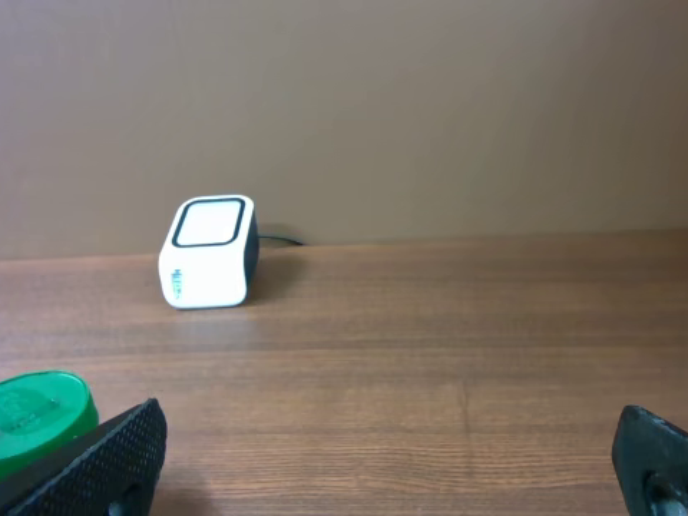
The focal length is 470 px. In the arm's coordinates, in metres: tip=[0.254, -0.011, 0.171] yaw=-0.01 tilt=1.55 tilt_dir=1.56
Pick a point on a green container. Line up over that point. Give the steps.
Green container: pixel (29, 413)
Where the gripper would land: below the image
Error right in the image ≈ -0.199 m
Error up in the image ≈ 0.116 m
Image right, in the arm's axes = (cos(yaw), sin(yaw)) = (cos(-0.01), sin(-0.01)) = (1.000, -0.010)
Image up, in the arm's axes = (-sin(yaw), cos(yaw)) = (0.010, 1.000)
Move = error right * image right + error up * image up = -0.199 * (1.000, -0.010) + 0.116 * (0.010, 1.000) = (-0.198, 0.118) m
New position = tip + move = (0.254, -0.011) + (-0.198, 0.118) = (0.056, 0.107) m
Length of the move = sqrt((-0.198)^2 + 0.118^2) = 0.230 m
Lined up before the move (within 0.02 m)? 0.230 >= 0.02, so no
